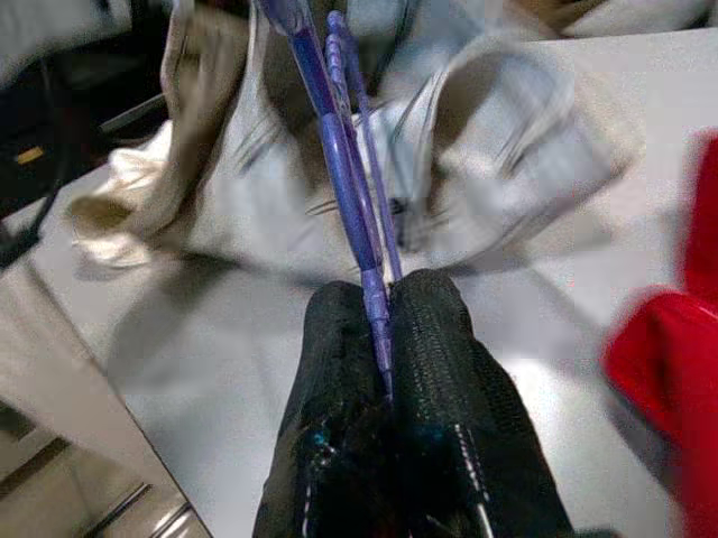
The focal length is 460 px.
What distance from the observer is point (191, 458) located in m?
0.226

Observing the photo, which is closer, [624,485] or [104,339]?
[624,485]

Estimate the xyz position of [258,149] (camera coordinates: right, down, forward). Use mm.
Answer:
(-61, -68, 270)

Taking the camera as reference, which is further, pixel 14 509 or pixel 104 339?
pixel 14 509

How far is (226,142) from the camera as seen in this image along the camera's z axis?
0.281 metres

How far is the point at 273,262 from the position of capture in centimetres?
29.1

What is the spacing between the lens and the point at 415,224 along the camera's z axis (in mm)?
278

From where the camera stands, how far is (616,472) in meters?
0.207

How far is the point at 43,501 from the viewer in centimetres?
87.5

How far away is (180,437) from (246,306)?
0.094 meters

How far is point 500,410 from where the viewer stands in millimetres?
62

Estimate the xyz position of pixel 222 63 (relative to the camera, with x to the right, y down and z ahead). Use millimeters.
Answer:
(-78, -114, 256)

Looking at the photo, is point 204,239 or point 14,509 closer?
point 204,239

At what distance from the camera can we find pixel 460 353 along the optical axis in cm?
6.7

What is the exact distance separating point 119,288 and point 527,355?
0.289m

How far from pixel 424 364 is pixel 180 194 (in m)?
0.289

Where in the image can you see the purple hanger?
[349,168]

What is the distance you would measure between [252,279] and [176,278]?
6.2 cm
